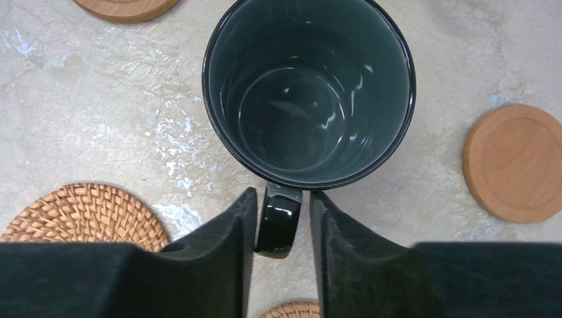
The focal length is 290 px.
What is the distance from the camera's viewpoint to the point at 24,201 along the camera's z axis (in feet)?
0.60

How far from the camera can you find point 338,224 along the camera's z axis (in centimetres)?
9.4

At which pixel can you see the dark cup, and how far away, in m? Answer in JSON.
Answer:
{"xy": [308, 93], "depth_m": 0.182}

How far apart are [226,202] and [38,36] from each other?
0.552ft

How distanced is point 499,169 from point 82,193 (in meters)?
0.29

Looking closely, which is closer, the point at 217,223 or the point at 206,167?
the point at 217,223

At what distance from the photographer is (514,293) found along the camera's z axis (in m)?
0.03

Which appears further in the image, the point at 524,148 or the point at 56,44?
the point at 524,148

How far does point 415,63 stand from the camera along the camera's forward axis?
0.22 meters

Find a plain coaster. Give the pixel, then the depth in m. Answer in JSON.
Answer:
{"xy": [513, 162], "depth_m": 0.212}

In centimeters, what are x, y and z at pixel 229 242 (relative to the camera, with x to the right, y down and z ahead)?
(-1.6, 2.2, 8.0)

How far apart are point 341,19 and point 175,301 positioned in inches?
5.28

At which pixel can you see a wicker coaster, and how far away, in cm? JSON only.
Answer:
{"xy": [86, 214], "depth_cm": 18.3}

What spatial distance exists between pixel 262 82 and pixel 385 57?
7.5 cm

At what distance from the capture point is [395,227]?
20.7 cm

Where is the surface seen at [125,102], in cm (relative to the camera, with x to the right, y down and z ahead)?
(-10.9, -4.2, 19.4)

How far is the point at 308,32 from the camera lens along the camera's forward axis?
0.15 metres

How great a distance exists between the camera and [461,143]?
0.22 meters

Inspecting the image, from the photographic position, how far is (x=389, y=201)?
0.21m

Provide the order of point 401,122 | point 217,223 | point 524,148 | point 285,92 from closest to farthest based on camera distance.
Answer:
1. point 217,223
2. point 401,122
3. point 285,92
4. point 524,148
